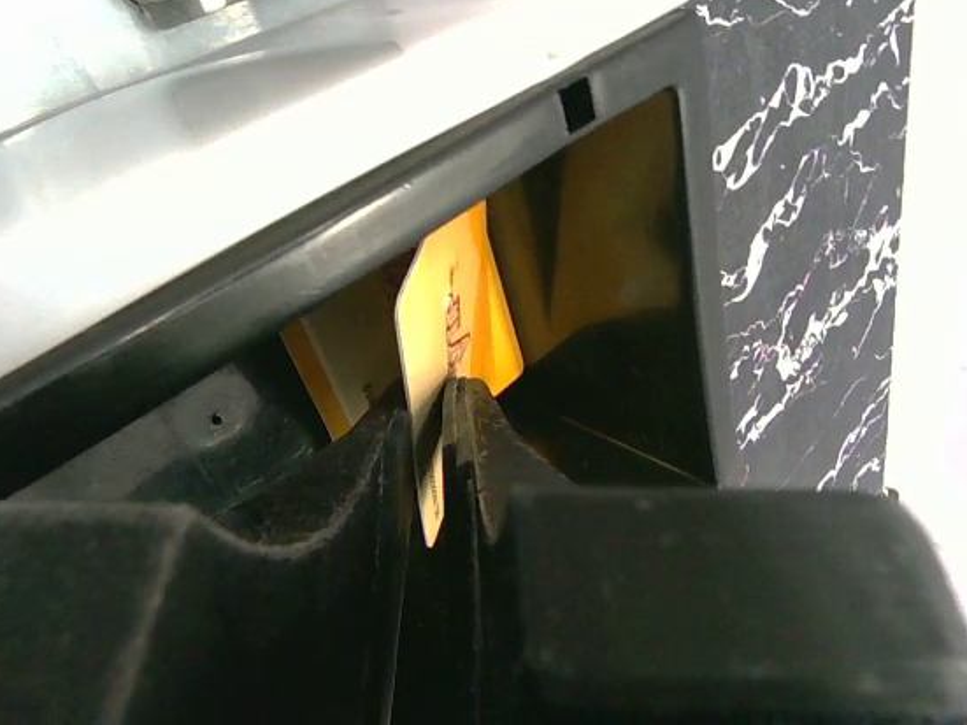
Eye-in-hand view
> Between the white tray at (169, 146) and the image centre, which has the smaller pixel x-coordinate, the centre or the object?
the object
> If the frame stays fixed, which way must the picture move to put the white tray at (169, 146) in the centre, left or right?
right
